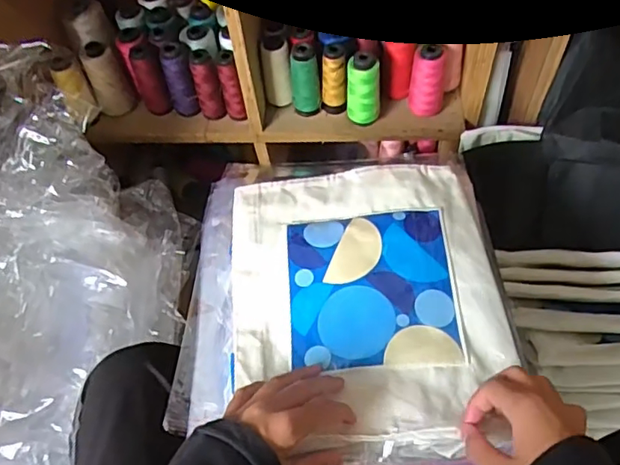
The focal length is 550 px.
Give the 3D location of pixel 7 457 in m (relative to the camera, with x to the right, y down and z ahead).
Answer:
(-0.299, 0.222, 0.562)

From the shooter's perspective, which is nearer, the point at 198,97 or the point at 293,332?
the point at 293,332

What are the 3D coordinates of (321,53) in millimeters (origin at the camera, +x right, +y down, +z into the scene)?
(18, -264, 817)

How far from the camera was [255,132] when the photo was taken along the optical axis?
2.893 ft

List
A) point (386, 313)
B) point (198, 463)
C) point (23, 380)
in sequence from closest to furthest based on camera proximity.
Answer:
1. point (198, 463)
2. point (386, 313)
3. point (23, 380)

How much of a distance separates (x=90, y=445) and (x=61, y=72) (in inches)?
22.28

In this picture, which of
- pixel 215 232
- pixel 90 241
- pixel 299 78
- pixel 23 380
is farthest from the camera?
pixel 299 78

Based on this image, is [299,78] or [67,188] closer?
[67,188]

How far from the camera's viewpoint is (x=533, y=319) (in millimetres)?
716

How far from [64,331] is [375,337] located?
15.93 inches

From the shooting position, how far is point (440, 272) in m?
0.52

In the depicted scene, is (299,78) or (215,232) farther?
(299,78)

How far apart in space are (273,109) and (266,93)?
3.0cm

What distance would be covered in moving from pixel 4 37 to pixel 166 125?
25.2 cm

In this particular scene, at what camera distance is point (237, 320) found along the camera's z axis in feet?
1.71

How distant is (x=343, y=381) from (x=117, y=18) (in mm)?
702

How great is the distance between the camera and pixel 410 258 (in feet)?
1.74

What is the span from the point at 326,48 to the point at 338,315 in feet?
1.52

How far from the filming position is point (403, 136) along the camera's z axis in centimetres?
86.4

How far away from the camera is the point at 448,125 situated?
86.9cm

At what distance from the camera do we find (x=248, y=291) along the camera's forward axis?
0.53 meters

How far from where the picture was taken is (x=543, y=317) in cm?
71.5

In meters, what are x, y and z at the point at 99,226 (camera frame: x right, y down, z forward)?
(-0.272, -0.007, 0.732)
